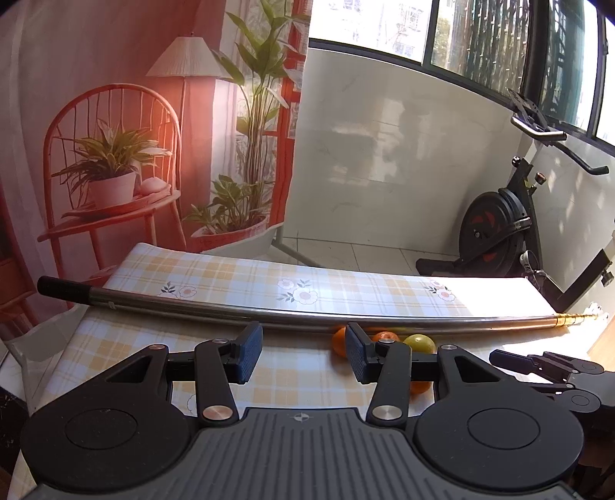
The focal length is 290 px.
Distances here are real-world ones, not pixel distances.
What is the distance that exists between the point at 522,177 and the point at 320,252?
107.7 centimetres

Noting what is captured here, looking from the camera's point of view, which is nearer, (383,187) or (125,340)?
(125,340)

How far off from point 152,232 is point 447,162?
1.405 meters

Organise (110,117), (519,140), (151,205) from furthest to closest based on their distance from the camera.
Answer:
(519,140)
(151,205)
(110,117)

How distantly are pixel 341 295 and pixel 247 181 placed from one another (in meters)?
0.700

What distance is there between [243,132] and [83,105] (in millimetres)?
536

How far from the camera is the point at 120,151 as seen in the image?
1.999ft

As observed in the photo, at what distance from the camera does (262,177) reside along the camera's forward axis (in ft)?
3.431

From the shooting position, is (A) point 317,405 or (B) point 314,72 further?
(B) point 314,72

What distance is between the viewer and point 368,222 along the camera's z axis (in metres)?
1.516

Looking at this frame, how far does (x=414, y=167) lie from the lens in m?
1.353

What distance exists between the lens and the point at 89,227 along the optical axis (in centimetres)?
63.5

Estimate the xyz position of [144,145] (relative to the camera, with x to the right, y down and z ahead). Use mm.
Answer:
(-432, -313, 657)

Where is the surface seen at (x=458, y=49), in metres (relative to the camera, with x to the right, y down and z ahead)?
(0.873, -1.184, 1.103)

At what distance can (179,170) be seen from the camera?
787 mm

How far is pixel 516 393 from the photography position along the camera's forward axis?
0.184 ft

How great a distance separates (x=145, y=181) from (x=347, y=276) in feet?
2.016

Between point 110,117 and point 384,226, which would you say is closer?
point 110,117

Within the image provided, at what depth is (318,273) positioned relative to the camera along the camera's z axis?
51.0 centimetres

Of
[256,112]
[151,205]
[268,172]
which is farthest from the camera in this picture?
[268,172]

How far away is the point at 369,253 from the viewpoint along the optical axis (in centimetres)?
153.2

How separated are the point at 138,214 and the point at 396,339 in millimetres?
750

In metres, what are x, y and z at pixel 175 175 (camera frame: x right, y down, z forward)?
(-0.384, -0.255, 0.784)
